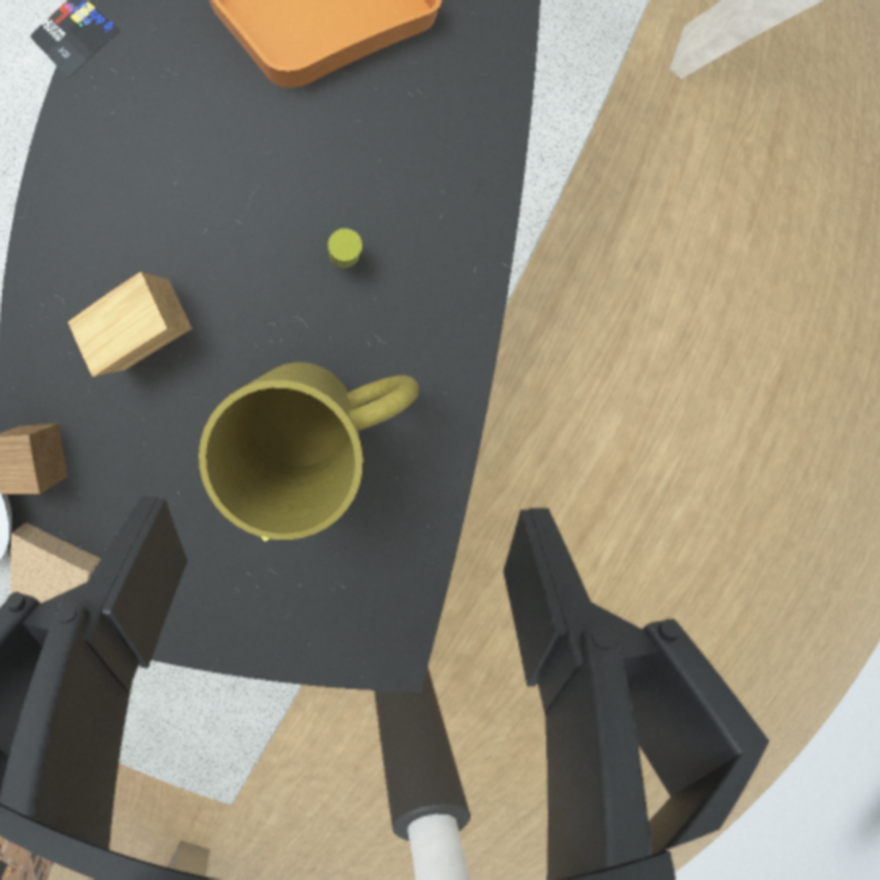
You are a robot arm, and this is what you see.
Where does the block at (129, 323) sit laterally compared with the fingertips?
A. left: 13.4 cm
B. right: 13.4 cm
A.
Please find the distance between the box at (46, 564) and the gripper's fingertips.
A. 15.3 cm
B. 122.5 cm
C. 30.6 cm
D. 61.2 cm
C.
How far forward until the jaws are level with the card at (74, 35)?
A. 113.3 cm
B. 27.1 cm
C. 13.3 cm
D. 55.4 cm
B.
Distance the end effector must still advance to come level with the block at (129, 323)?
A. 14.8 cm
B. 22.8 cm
A.
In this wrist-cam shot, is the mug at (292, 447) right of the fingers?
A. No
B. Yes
A.
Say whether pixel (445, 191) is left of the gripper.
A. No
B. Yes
A.
